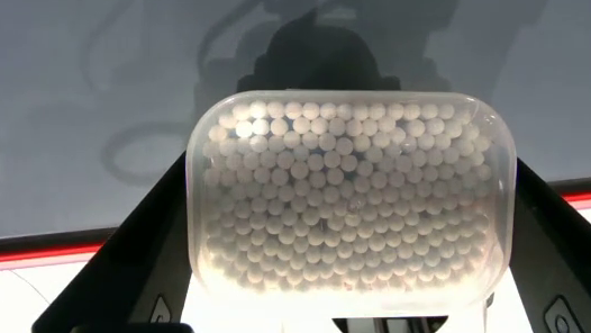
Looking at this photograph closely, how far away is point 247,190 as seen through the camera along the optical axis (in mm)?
106

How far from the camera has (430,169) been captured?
103 millimetres

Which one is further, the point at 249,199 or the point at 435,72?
the point at 435,72

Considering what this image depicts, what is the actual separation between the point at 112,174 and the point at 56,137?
1.27 inches

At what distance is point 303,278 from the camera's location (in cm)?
10.4

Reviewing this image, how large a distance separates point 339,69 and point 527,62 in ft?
0.299

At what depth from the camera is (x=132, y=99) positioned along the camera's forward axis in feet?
0.605

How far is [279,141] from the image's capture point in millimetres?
103

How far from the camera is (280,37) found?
17.6cm

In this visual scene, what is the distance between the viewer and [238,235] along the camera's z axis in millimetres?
106

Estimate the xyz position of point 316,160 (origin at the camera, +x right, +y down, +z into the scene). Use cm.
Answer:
(0.6, -0.2, 10.3)

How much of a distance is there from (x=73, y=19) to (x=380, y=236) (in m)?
0.174

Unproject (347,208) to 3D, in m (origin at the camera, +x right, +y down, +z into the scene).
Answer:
(0.015, 0.012, 0.104)

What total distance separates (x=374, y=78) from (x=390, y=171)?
87 mm

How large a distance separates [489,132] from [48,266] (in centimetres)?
22.4

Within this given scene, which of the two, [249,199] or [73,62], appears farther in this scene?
[73,62]

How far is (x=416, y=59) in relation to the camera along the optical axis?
174mm

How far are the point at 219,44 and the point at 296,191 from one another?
106 mm

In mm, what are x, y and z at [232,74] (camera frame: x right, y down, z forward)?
(-30, -44, 181)

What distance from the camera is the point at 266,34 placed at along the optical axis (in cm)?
17.6
